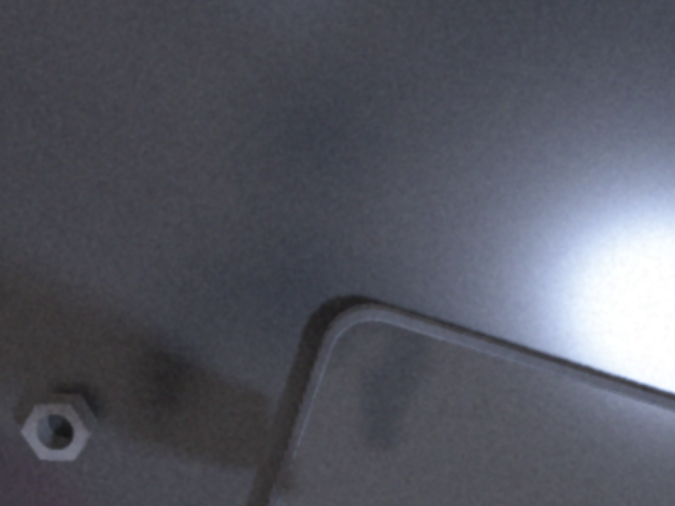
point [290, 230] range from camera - 6.0 inches
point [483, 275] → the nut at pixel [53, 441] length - 3.9 inches
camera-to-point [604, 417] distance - 5.9 inches
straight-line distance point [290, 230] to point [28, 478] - 3.3 inches
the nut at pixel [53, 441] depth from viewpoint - 6.0 inches
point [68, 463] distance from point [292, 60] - 4.0 inches
